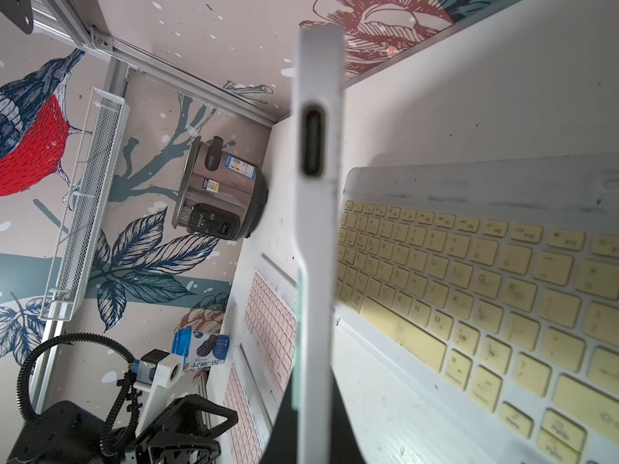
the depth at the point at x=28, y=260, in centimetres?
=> 58.3
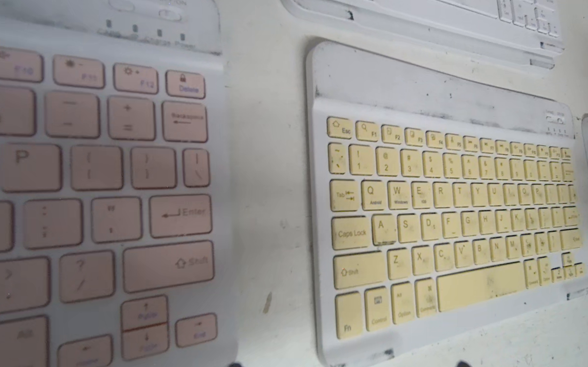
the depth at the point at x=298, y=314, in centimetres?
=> 14.8
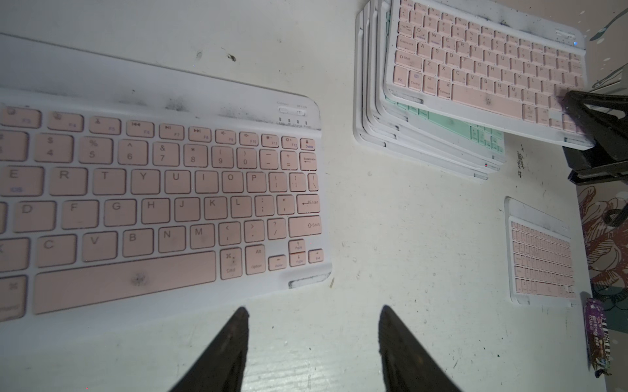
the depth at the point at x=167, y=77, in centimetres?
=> 14.5
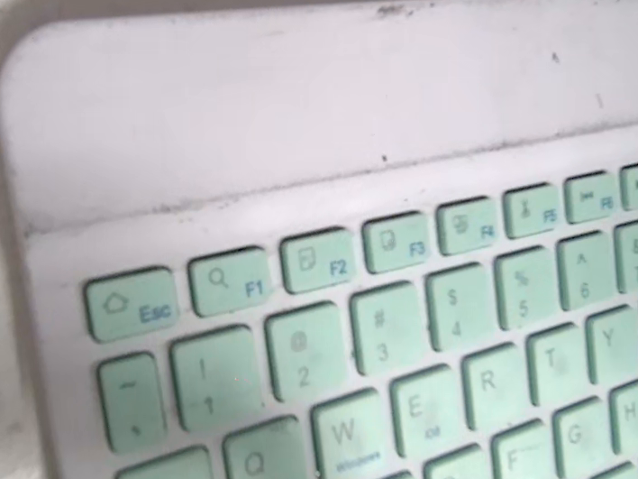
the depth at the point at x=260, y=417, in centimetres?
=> 9.6
